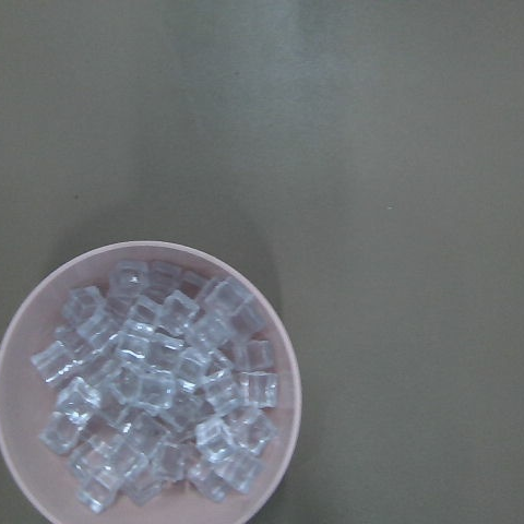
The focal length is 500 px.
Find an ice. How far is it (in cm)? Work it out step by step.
Position in the image: (177, 311)
Endpoints: (165, 329), (187, 296)
Size in pixels = sqrt((187 - 165)**2 + (329 - 296)**2) = 40 px
Real size ~ 2.9 cm
Distance = focal length * real size / size in pixels = 500 * 2.9 / 40 = 36.2 cm
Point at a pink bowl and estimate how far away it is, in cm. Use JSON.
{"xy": [22, 401], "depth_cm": 35.0}
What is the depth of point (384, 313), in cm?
41.2
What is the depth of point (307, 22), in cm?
43.0
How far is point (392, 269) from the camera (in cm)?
41.4
